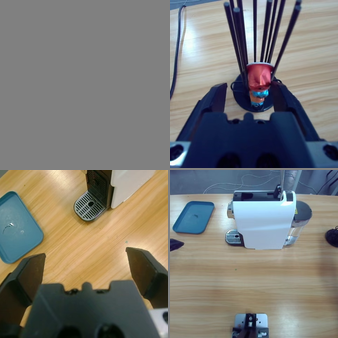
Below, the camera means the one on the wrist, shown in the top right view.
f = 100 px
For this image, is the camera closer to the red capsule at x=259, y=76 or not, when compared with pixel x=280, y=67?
yep
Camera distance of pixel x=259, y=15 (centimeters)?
34.4 cm
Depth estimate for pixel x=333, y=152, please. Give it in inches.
1.8 in
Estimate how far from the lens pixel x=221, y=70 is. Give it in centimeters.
27.1 cm
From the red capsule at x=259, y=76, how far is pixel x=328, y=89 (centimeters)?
22.3 cm
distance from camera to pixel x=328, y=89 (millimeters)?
253 mm
